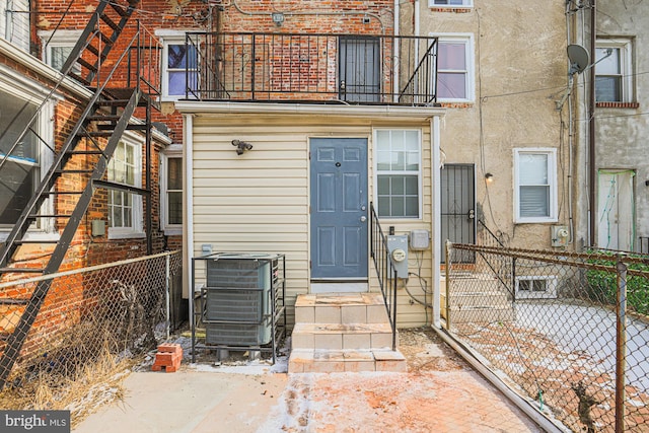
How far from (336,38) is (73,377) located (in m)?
7.41

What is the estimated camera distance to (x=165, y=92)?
769 centimetres

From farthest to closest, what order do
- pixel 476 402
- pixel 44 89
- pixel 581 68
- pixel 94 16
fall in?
1. pixel 581 68
2. pixel 94 16
3. pixel 44 89
4. pixel 476 402

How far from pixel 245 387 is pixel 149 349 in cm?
167

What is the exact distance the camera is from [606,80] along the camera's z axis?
7.93 meters

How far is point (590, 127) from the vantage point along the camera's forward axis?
24.1 ft

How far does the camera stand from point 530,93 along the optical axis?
7.42 metres

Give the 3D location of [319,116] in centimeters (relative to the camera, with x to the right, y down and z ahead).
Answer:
(-7, -149, 511)

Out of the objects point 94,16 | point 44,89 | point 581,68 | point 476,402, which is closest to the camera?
point 476,402

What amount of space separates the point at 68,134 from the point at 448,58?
727 cm

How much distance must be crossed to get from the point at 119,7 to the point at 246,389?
6.67m

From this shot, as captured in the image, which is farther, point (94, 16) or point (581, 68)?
point (581, 68)

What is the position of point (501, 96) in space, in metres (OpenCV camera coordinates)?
(3.81, -2.57, 7.40)

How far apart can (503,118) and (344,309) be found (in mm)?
5682

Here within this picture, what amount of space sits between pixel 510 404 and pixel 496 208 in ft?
16.4

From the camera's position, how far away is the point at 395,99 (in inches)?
301

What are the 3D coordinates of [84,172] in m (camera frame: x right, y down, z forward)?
(-3.16, -0.57, 4.53)

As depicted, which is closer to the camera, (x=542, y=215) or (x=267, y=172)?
(x=267, y=172)

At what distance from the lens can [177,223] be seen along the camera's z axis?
7.48 m

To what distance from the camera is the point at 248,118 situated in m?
5.12

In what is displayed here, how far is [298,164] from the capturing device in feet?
17.1

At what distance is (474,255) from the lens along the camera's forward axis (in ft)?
22.1

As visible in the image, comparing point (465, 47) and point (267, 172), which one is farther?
point (465, 47)
